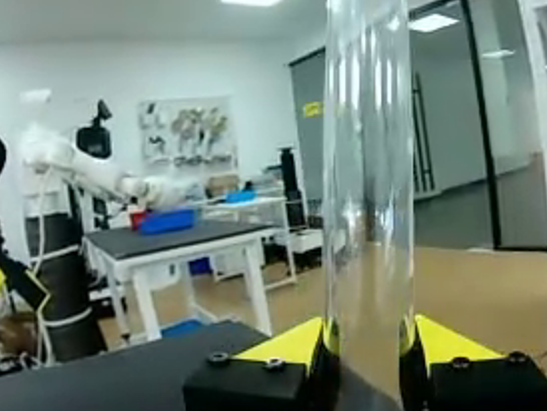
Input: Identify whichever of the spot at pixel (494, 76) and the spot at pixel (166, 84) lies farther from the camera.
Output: spot at pixel (166, 84)
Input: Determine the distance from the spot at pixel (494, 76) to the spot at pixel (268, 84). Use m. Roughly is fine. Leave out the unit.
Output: 3.0
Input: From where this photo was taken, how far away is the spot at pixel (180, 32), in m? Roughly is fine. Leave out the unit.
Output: 4.7
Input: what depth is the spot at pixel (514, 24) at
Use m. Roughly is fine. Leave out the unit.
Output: 2.5
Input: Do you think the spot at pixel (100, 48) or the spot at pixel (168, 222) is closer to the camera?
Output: spot at pixel (168, 222)
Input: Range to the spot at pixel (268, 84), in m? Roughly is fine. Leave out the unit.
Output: 5.2
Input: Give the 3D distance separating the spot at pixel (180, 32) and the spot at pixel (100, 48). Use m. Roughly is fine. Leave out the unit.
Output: 1.0
